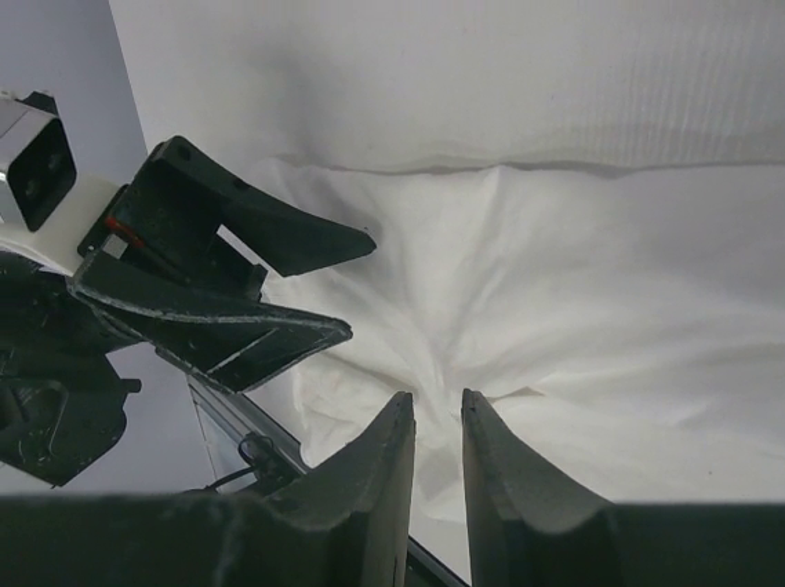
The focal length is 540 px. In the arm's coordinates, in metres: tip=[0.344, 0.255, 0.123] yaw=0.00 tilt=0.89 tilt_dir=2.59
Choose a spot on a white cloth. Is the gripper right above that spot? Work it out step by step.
White cloth: pixel (669, 327)
Going straight down, the gripper lands at: (627, 303)
Offset right in the picture ≈ 0.017 m
Offset up in the picture ≈ -0.005 m
Picture right, in the arm's axes = (cos(yaw), sin(yaw)) = (cos(0.00), sin(0.00)) = (1.000, 0.000)
Picture up, in the arm's axes = (-sin(yaw), cos(yaw)) = (0.000, 1.000)
Move = offset right × picture right + offset up × picture up = 0.017 × (1.000, 0.000) + (-0.005) × (0.000, 1.000) = (0.017, -0.005) m
Goal = tip + move = (0.344, 0.255) + (0.017, -0.005) = (0.361, 0.250) m
Length of the move = √(0.017² + (-0.005)²) = 0.018 m
Lined up (within 0.02 m)? 0.018 < 0.02, so yes
